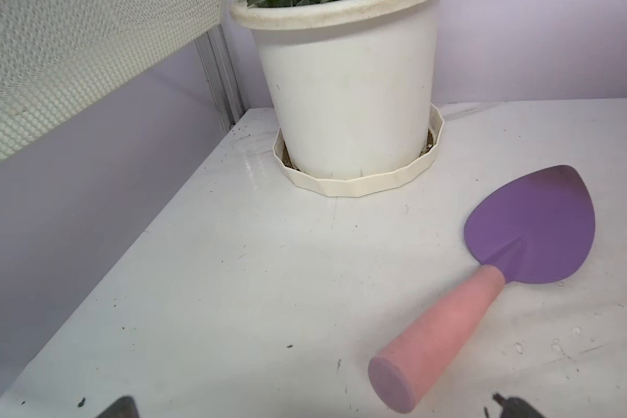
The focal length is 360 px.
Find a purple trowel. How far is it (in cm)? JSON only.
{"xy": [529, 230], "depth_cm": 23.7}
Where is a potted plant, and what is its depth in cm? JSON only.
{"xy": [338, 7], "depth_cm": 20.5}
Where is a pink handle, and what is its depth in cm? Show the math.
Pixel: (409, 364)
Edges: (418, 317), (459, 350)
Size in the image = sqrt((459 - 418)**2 + (350 - 317)**2) = 53 px
True size ~ 2.5 cm
Distance = focal length * true size / size in the image = 360 * 2.5 / 53 = 17.0 cm
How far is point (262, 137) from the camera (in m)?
0.410
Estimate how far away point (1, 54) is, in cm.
12.6
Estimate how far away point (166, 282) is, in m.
0.266
